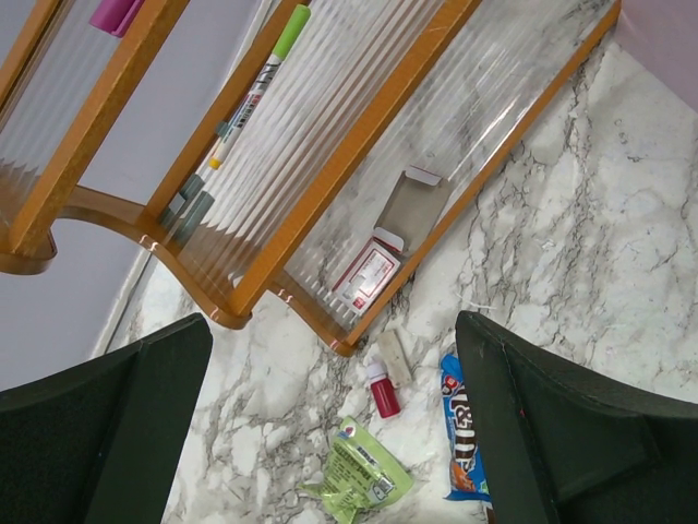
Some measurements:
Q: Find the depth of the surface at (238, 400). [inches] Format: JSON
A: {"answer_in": 19.5}
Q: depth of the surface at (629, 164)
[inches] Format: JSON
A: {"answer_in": 14.2}
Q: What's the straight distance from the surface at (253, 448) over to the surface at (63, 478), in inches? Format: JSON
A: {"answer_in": 17.4}
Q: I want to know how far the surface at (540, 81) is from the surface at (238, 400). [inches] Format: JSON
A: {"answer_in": 18.2}
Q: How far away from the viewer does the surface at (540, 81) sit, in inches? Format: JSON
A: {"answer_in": 15.7}
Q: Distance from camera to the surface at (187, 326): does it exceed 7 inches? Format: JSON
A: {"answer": false}
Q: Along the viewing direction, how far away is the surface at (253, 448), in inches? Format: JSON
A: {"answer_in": 18.8}
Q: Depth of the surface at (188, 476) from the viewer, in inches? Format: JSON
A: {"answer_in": 20.1}
